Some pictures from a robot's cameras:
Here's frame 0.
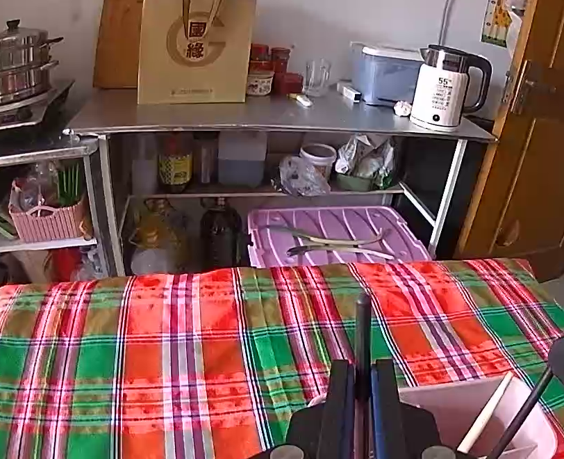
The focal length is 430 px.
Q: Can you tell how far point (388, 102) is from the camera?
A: 1.30 meters.
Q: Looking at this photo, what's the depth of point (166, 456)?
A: 0.32 meters.
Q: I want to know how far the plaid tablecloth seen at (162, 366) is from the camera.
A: 0.41 meters.
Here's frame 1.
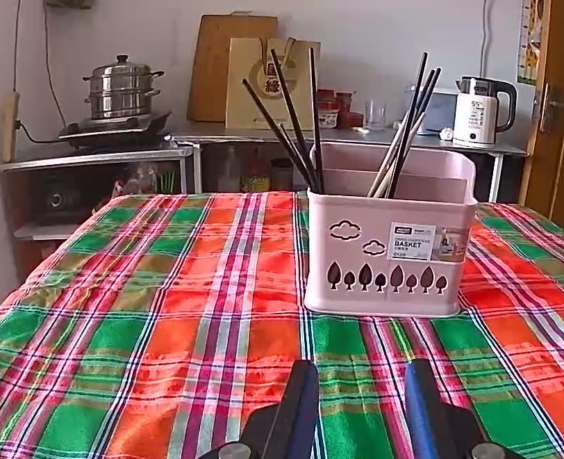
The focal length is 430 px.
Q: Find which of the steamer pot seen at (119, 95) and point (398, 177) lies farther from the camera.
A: The steamer pot seen at (119, 95).
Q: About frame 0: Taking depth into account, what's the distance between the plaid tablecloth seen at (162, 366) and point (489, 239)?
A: 1.35 meters.
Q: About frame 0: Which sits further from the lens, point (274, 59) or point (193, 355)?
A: Point (274, 59).
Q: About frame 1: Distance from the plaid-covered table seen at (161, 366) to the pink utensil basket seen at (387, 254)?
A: 0.21 meters.
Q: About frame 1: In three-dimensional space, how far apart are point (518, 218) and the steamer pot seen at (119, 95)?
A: 1.28 meters.
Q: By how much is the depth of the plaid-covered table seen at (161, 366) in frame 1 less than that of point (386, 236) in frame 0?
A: 1.05 meters.
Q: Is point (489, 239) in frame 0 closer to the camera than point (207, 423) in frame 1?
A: No.
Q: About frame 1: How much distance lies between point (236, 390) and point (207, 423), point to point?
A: 0.04 meters.
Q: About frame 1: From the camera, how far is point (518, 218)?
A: 0.64 meters.
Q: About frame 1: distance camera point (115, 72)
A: 1.32 meters.
